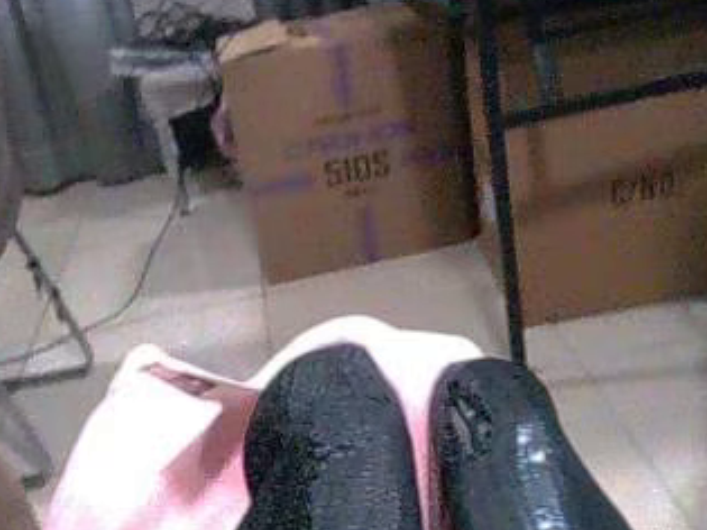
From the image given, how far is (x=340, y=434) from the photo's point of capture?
0.074 metres

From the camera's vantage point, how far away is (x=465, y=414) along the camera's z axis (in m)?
0.080

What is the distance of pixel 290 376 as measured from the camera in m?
0.090

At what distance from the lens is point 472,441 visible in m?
0.075

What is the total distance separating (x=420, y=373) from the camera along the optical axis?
9.2 cm

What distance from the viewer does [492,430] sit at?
2.97 inches

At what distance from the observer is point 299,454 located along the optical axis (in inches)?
2.81
